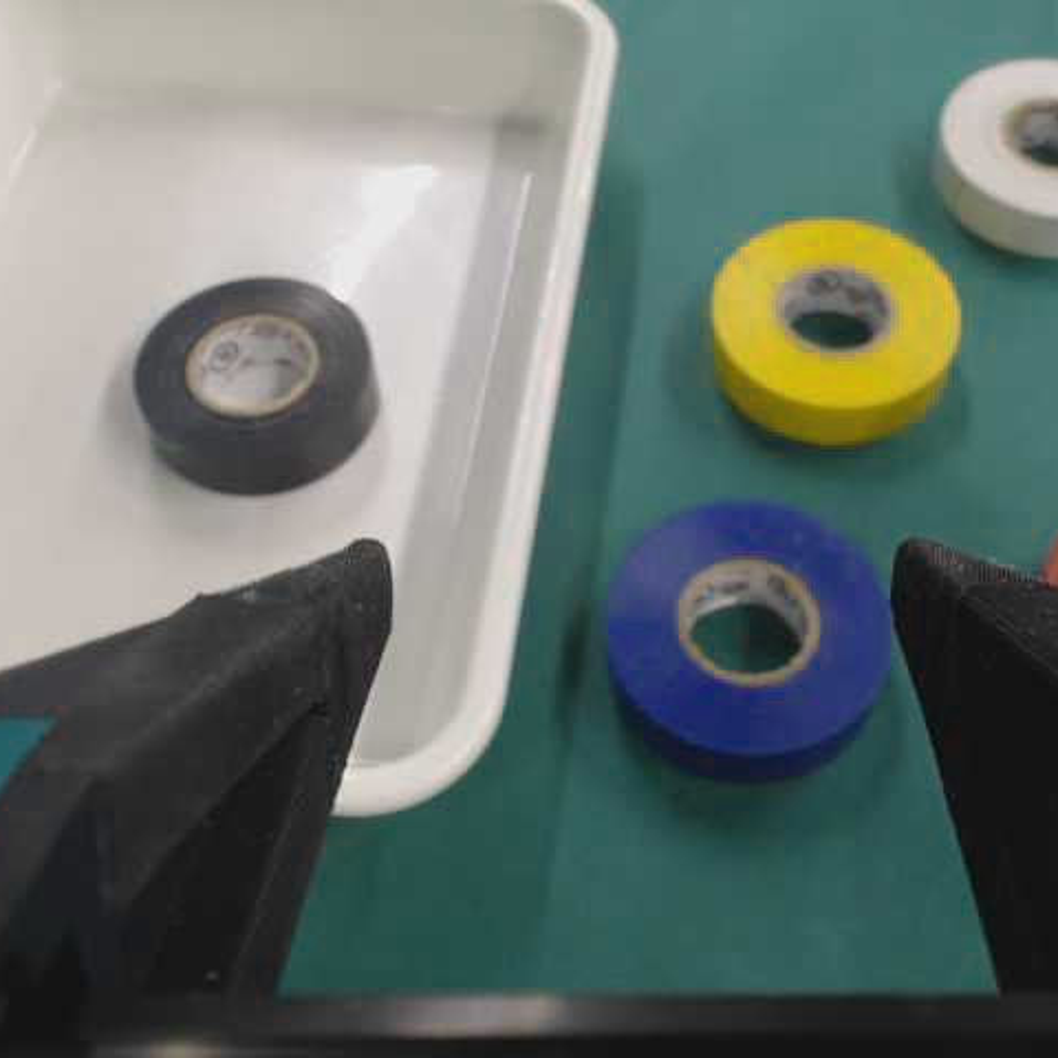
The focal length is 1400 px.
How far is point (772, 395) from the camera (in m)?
0.404
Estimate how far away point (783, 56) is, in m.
0.509
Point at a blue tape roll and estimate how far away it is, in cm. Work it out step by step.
Position in the image: (728, 726)
Opposite edges: (750, 503), (750, 779)
Apparent size = 779 - 503 = 276 px
Physical size ≈ 7.5 cm
Distance = focal length * physical size / apparent size = 1400 * 7.5 / 276 = 38.0 cm
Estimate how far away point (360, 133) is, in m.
0.482
